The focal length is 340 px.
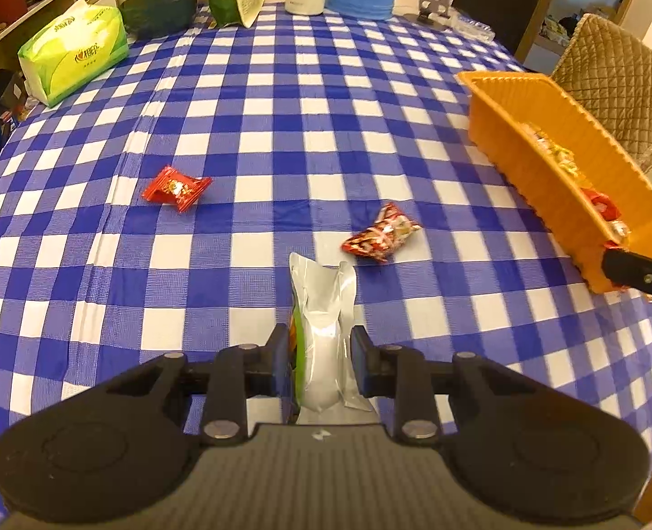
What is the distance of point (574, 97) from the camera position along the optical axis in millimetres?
681

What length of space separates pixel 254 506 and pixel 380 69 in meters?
0.44

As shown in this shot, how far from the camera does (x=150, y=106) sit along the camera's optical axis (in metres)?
0.29

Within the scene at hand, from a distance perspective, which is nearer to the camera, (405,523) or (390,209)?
(405,523)

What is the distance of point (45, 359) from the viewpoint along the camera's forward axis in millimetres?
160

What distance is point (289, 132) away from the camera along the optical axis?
286mm

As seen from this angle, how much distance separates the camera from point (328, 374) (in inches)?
5.55

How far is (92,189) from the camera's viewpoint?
0.23m

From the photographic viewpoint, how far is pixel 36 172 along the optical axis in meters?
0.23

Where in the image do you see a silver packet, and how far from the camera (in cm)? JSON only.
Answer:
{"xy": [323, 326], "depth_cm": 15.2}

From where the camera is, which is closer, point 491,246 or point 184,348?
point 184,348

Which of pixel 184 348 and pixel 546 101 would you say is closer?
pixel 184 348

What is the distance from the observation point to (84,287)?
0.620 feet

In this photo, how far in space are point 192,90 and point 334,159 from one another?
0.18 meters

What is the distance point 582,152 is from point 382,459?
1.533 ft

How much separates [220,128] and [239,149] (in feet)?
0.12

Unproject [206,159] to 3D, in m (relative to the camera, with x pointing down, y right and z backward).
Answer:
(-0.087, -0.100, -0.259)

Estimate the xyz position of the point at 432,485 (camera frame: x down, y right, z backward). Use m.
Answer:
(0.037, 0.018, -0.046)
